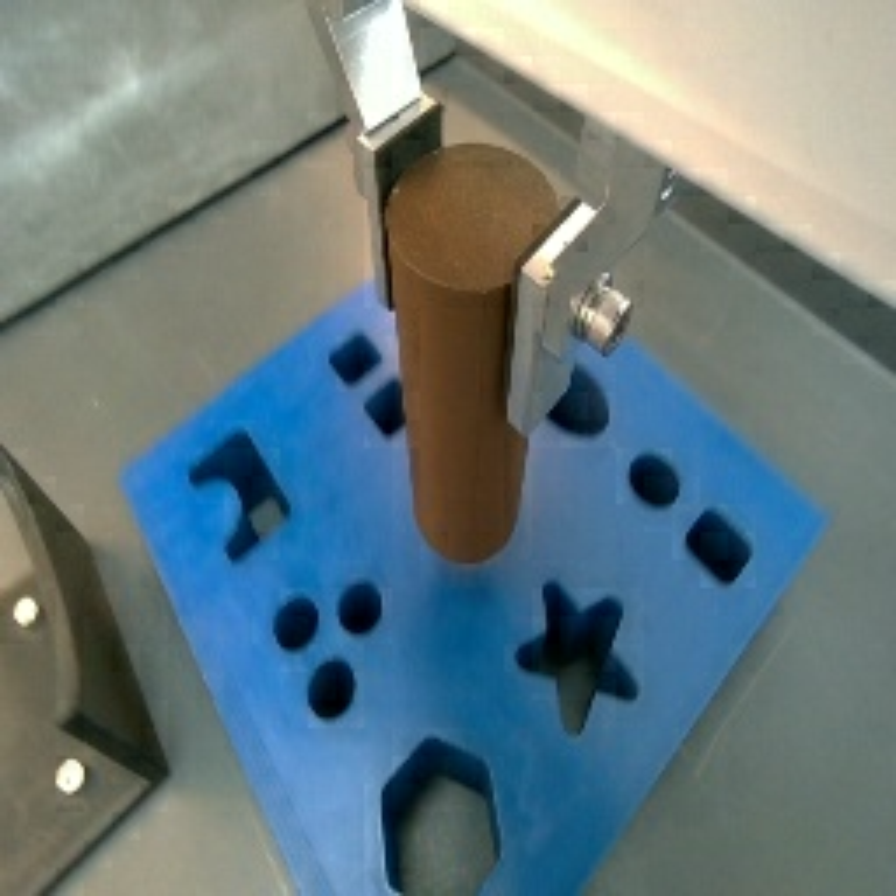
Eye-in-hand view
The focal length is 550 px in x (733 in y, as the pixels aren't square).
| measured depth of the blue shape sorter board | 21.4 cm |
